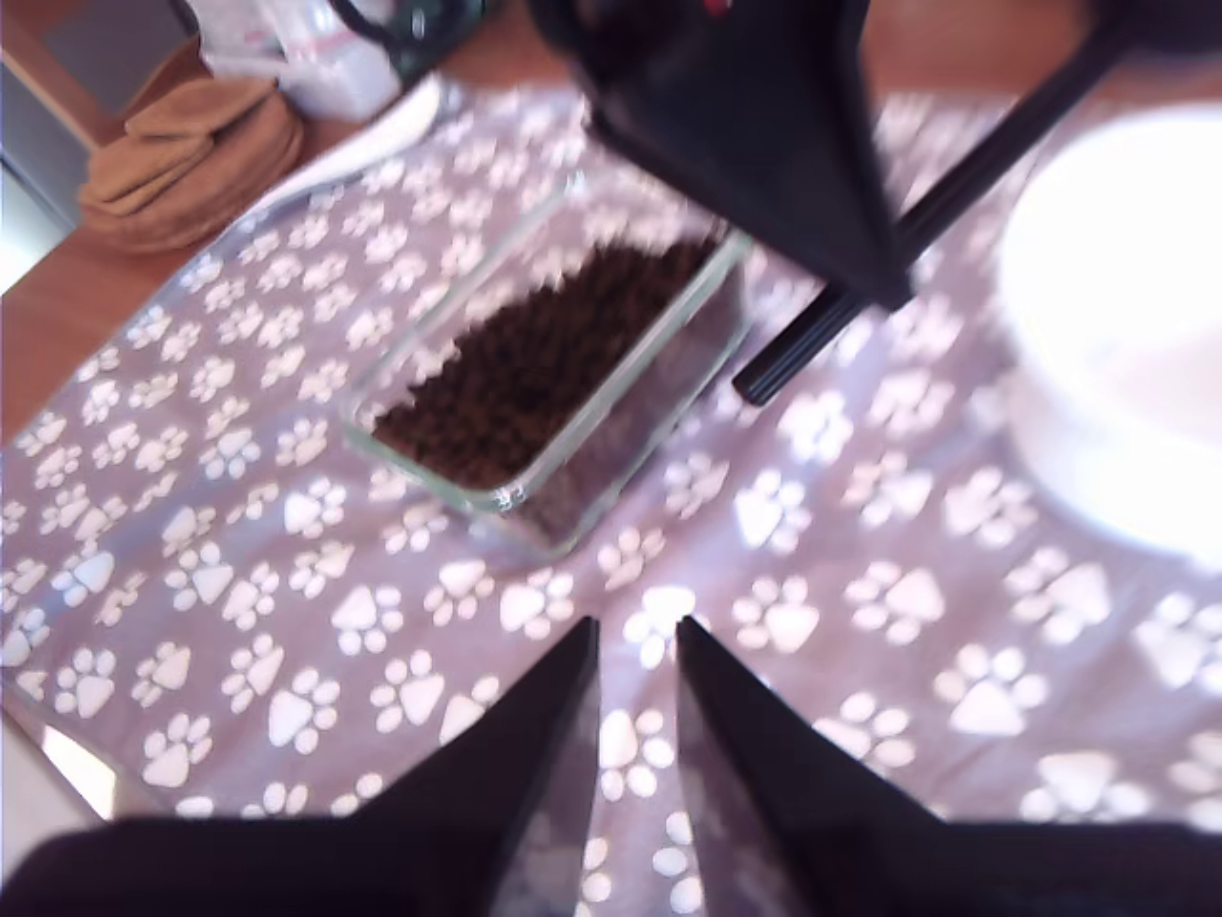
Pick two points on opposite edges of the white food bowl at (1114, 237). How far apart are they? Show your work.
Real span ≈ 14.0 cm
Edge pixels: (1111, 125), (1111, 532)
Apparent span = 532 - 125 = 407 px
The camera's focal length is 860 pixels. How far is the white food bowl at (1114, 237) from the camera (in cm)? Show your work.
Distance = focal length · real span / apparent span = 860 · 14.0 / 407 = 29.6 cm
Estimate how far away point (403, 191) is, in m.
0.61
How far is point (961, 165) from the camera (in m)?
0.20
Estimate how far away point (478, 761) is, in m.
0.09
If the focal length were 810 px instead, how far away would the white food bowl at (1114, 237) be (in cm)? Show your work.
Distance = focal length · real span / apparent span = 810 · 14.0 / 407 = 27.9 cm
